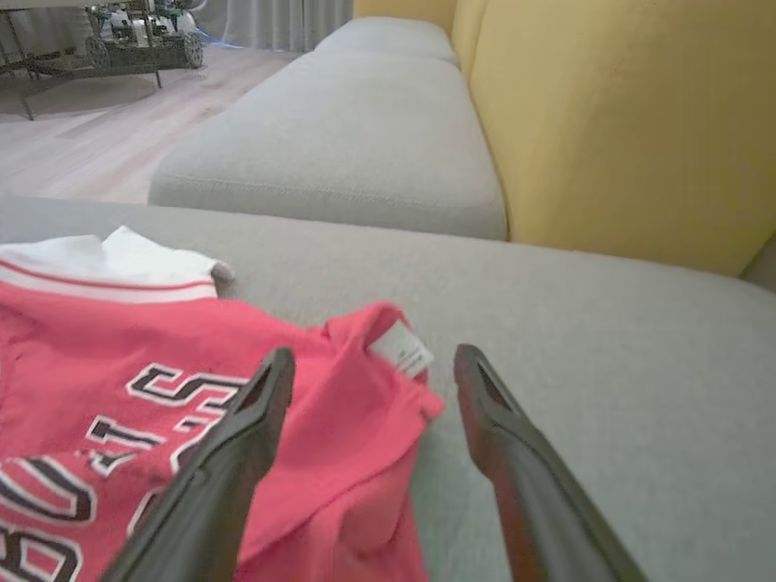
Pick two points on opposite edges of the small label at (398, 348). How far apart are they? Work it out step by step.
Actual size ≈ 3.3 cm
Edges: (383, 334), (425, 373)
Size in pixels = √((425 − 383)² + (373 − 334)²) = 57 px
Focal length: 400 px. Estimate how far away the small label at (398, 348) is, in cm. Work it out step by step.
Distance = focal length × actual size / size in pixels = 400 × 3.3 / 57 = 23.2 cm
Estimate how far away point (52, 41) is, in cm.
246.3
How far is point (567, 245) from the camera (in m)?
0.53
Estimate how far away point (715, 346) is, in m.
0.32
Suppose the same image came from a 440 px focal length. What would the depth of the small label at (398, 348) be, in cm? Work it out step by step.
Distance = focal length × actual size / size in pixels = 440 × 3.3 / 57 = 25.5 cm
